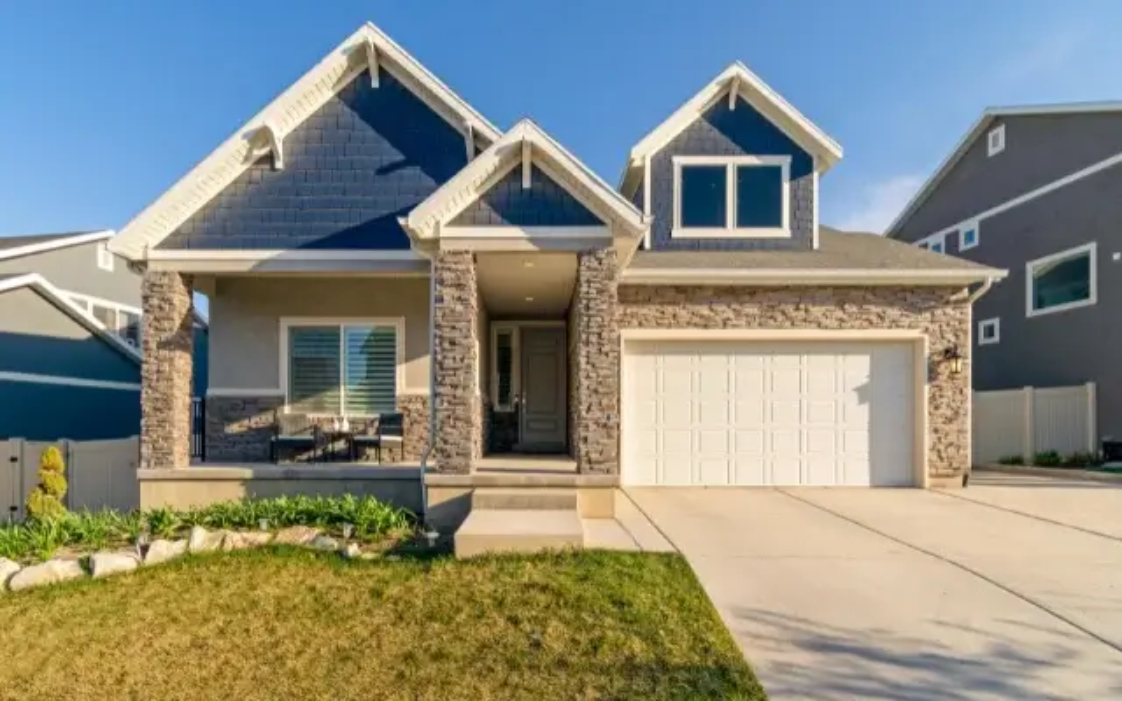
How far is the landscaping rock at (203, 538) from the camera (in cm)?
615.6
